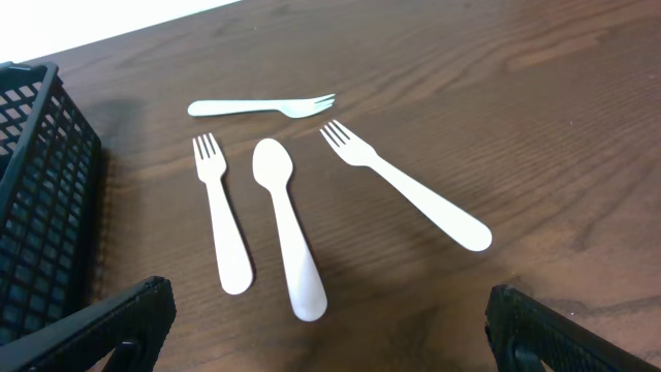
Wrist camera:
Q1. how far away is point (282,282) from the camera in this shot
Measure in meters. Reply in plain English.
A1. I'd say 0.228 meters.

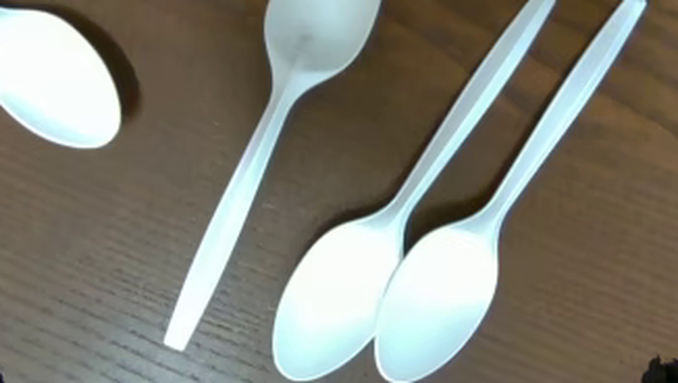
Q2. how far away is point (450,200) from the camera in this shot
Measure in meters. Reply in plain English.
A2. I'd say 0.252 meters.

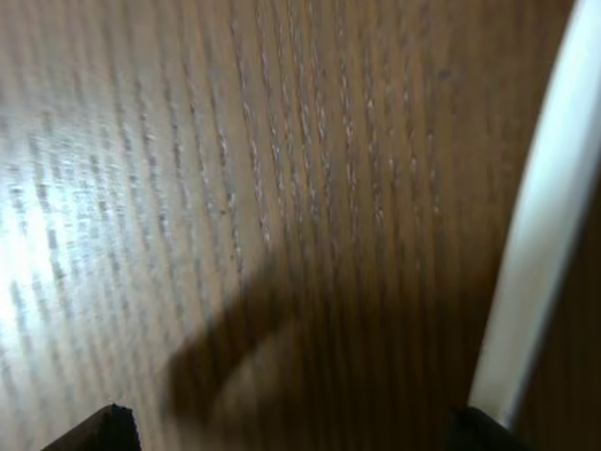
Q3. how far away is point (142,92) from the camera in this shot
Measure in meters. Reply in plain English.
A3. I'd say 0.094 meters.

